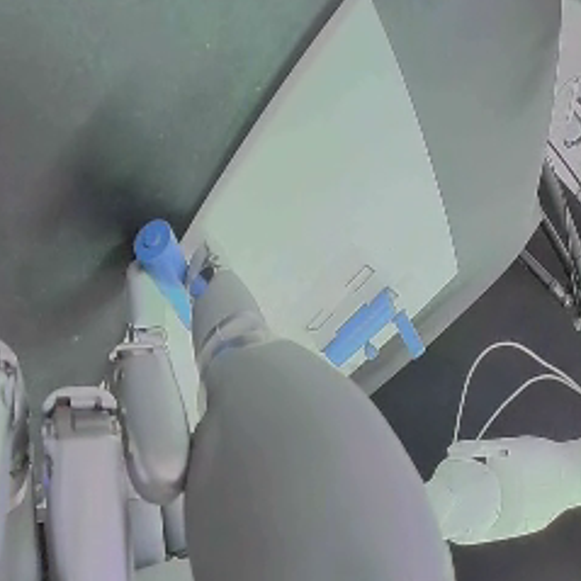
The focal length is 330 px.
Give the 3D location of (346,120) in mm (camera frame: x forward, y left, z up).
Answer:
(142, -26, 60)

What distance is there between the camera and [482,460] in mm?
396

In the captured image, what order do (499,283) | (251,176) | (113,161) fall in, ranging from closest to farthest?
1. (113,161)
2. (251,176)
3. (499,283)

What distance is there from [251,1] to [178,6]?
0.024m

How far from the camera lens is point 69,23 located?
6.4 cm

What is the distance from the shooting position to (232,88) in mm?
110

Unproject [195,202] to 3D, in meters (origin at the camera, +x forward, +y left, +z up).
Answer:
(0.131, 0.038, 0.030)

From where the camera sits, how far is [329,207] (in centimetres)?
17.2

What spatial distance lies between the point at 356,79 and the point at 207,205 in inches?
2.99

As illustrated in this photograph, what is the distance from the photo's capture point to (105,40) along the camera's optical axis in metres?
0.074

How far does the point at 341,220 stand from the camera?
0.183 metres

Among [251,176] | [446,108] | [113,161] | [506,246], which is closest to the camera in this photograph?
[113,161]

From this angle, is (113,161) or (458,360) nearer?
(113,161)

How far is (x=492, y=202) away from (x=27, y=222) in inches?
15.73

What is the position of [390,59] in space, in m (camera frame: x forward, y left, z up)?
(0.136, -0.047, 0.083)

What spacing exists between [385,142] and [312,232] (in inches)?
2.14

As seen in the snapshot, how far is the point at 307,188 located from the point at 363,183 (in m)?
0.039

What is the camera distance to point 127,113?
0.299 feet

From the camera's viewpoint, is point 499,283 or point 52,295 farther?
point 499,283

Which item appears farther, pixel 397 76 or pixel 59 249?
pixel 397 76

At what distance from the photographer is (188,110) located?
0.104 meters

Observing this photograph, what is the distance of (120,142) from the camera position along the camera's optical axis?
95 millimetres

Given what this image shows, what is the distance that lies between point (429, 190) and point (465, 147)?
3.9 cm
